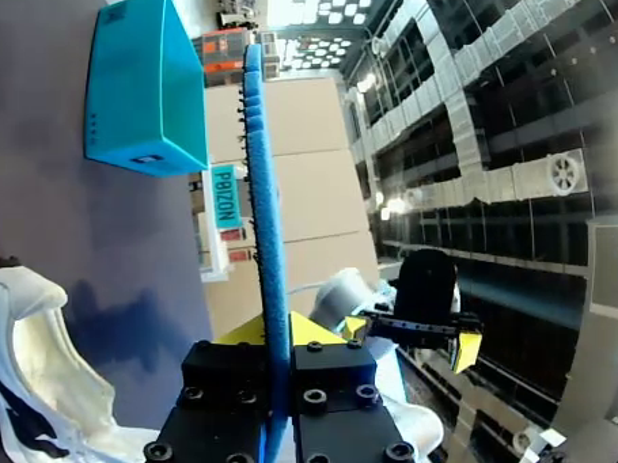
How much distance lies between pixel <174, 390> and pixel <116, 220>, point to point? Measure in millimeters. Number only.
422
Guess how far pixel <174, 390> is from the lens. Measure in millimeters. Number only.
556
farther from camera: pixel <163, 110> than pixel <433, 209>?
No.
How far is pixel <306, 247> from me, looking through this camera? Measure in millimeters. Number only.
2381
